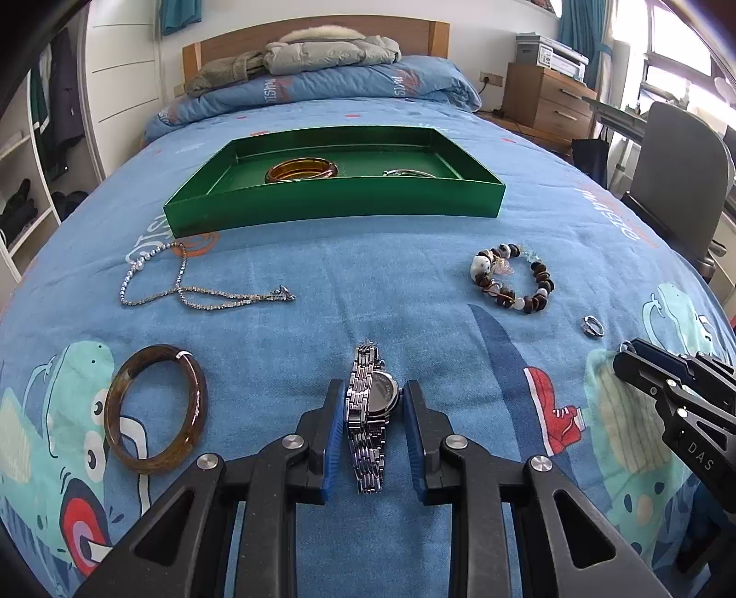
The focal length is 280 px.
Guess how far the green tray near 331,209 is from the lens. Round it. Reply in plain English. The distance between the camera and the green tray near 331,209 comes out to 22 centimeters.
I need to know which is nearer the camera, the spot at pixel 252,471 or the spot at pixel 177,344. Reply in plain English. Of the spot at pixel 177,344 and the spot at pixel 252,471, the one nearer the lens is the spot at pixel 252,471.
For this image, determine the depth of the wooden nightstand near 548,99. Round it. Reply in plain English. Relative to the camera, the wooden nightstand near 548,99 sits at a depth of 105 centimeters.
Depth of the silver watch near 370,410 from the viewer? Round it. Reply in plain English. The distance from the camera to the silver watch near 370,410 is 11 centimeters.
